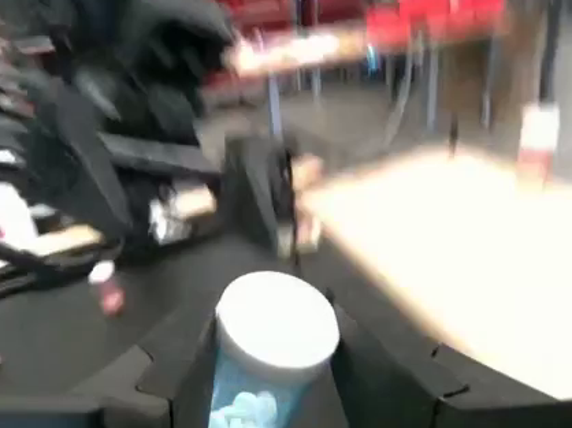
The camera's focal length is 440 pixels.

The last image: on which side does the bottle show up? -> left
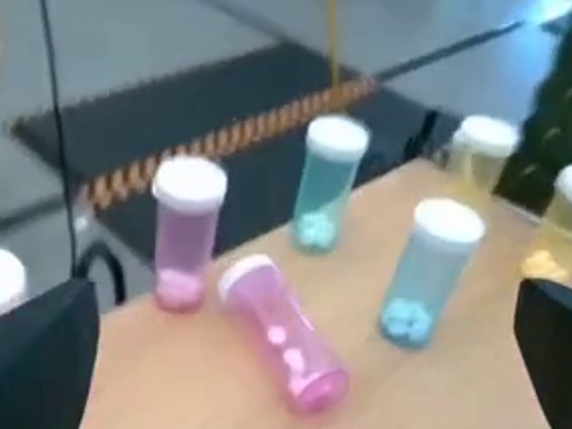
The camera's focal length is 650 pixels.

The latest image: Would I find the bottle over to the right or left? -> right
